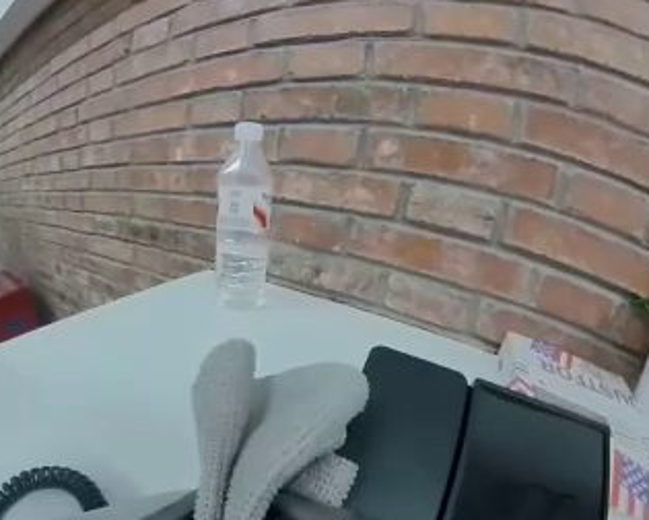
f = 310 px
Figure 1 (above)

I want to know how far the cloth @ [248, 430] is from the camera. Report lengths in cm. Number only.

9.3

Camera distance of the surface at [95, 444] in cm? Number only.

14.4

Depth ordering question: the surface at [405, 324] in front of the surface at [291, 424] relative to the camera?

no

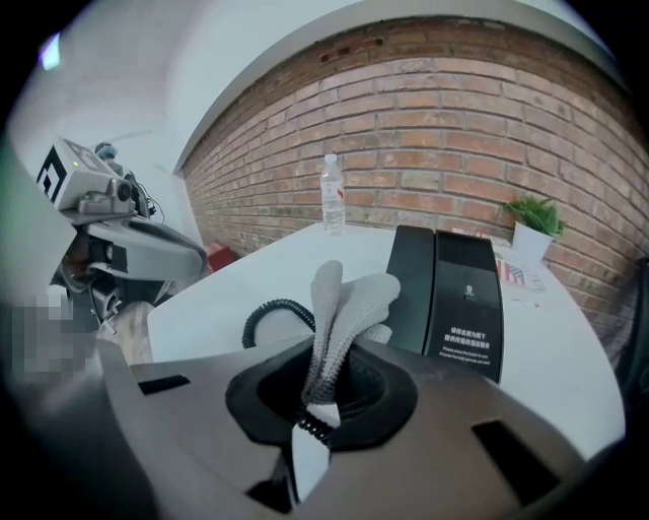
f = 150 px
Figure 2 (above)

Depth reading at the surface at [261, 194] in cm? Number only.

75.9

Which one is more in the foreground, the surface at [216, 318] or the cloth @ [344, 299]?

cloth @ [344, 299]

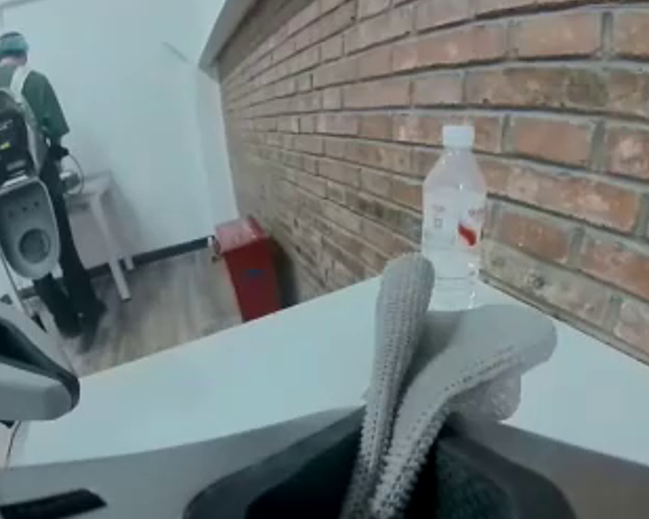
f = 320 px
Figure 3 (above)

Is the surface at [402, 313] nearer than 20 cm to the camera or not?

yes

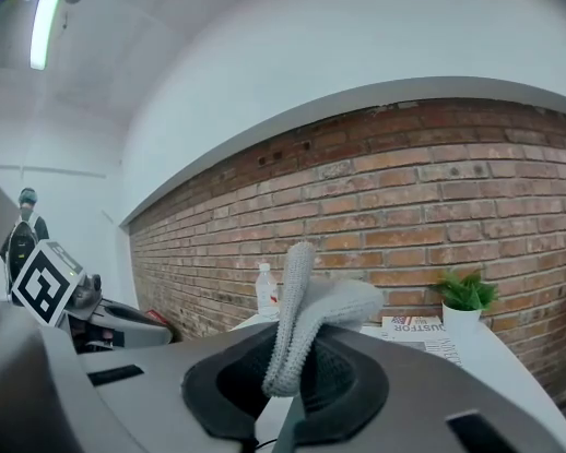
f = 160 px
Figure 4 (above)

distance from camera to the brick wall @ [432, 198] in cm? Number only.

36.7

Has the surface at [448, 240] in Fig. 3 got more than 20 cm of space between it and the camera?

yes

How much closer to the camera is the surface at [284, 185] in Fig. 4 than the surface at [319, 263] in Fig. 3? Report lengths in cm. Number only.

47.6

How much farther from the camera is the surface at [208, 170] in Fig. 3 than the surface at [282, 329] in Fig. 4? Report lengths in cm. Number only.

239.9

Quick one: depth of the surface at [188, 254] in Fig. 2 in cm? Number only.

9.8

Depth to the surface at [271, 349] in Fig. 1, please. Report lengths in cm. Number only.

31.8

